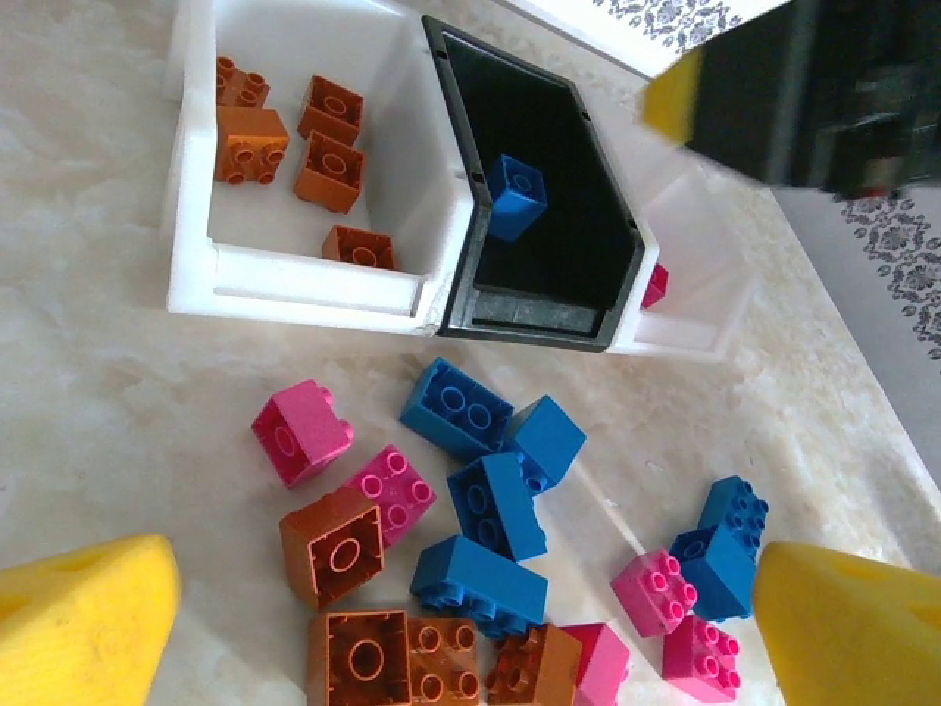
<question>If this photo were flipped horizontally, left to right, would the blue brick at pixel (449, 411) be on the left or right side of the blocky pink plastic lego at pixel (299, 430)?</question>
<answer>Left.</answer>
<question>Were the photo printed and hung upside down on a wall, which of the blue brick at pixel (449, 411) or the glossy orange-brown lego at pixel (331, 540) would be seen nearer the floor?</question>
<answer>The blue brick.</answer>
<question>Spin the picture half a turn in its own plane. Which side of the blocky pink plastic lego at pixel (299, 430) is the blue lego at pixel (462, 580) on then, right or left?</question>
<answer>Left.</answer>
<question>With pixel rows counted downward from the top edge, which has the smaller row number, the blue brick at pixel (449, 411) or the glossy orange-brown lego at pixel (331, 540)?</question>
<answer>The blue brick.</answer>
